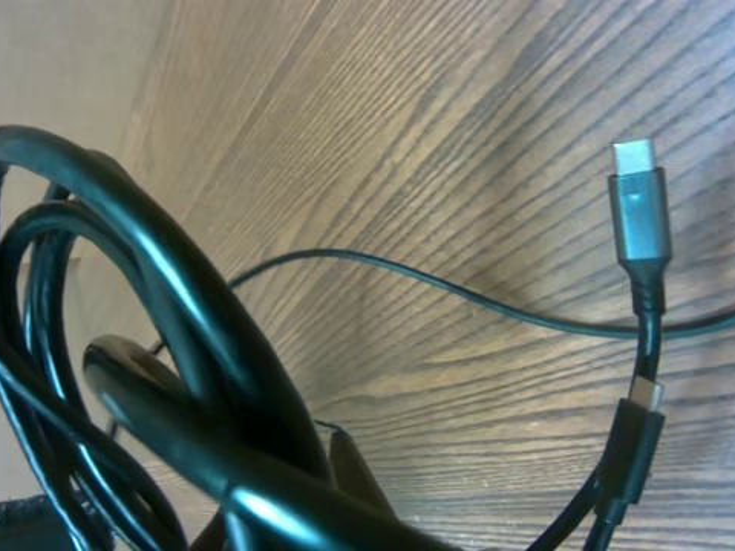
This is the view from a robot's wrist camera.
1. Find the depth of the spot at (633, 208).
Roughly 13.6 cm from the viewpoint.
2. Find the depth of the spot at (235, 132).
Roughly 38.0 cm from the viewpoint.
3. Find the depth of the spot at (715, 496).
Roughly 18.4 cm from the viewpoint.
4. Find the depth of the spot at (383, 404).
Roughly 30.3 cm from the viewpoint.
